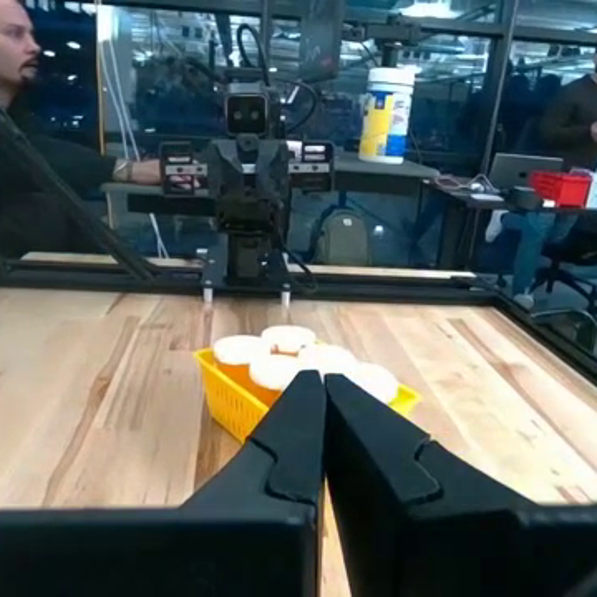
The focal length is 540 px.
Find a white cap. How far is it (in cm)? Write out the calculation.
Location: (237, 349)
Opposite edges: (213, 349), (269, 349)
Size in the image = 269 − 213 = 56 px
Actual size ≈ 4.5 cm
Depth = focal length × actual size / size in the image = 540 × 4.5 / 56 = 43.4 cm
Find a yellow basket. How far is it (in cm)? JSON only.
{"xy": [237, 408], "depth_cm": 40.5}
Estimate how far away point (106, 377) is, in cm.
51.0
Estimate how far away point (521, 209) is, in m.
2.283
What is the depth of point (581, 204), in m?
2.330
